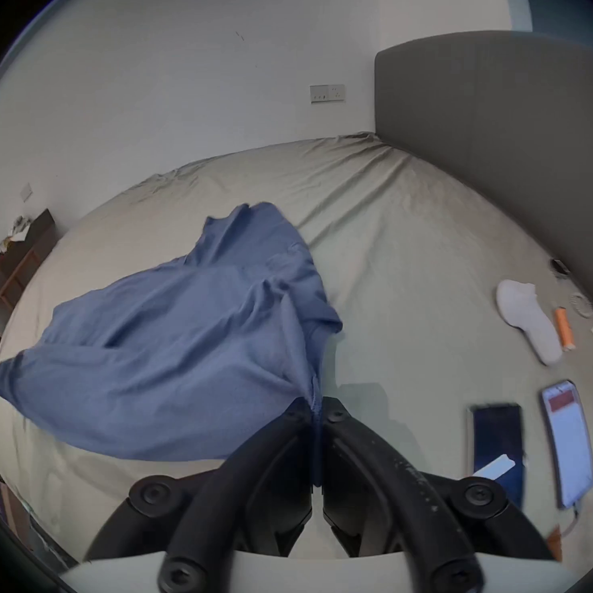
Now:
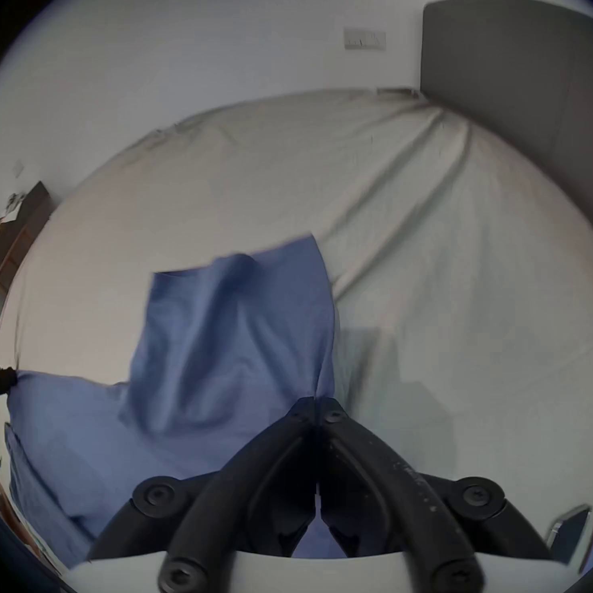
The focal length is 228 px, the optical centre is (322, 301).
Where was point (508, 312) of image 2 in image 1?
[387, 269]
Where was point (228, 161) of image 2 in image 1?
[222, 203]
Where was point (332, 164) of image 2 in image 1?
[289, 202]
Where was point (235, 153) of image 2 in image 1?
[226, 197]
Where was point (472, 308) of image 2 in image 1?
[359, 268]
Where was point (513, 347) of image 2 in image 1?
[389, 285]
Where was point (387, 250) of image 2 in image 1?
[311, 245]
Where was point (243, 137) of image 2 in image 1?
[232, 185]
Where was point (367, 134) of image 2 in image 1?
[317, 179]
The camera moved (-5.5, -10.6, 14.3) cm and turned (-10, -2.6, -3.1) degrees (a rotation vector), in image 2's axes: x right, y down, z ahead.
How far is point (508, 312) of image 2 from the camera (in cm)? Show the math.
Match in image 1: (387, 269)
Lens distortion: too large to triangulate
Depth by eye ≈ 16.1 cm
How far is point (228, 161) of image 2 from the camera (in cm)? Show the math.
Match in image 1: (222, 203)
Lens distortion: too large to triangulate
Depth by eye ≈ 33.3 cm
